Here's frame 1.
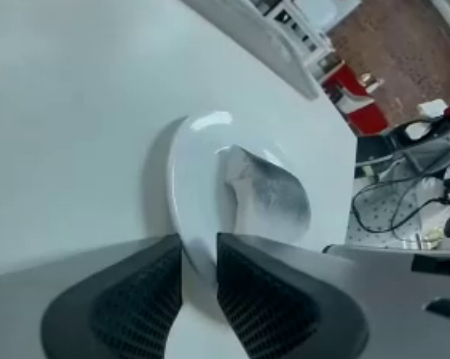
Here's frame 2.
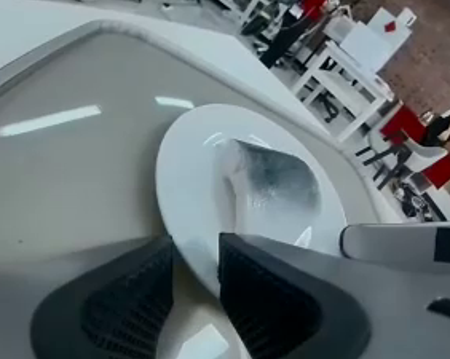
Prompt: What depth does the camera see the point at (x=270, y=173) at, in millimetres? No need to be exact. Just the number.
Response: 151

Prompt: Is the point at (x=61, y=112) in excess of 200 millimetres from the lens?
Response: No.

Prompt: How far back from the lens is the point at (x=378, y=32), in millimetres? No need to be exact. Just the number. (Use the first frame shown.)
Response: 2713

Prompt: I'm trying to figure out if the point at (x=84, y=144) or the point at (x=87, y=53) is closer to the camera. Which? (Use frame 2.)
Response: point at (x=84, y=144)

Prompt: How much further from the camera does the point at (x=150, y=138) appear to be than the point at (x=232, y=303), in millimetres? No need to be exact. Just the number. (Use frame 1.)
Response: 33

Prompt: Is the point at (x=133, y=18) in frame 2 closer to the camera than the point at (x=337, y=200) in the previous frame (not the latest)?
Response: Yes.

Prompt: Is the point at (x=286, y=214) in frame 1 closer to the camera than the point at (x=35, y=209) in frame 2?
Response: No.

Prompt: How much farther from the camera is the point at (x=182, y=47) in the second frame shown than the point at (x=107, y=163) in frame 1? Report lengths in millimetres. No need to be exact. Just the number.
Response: 137

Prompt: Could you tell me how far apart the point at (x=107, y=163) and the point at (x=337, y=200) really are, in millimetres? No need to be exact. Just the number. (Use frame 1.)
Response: 289

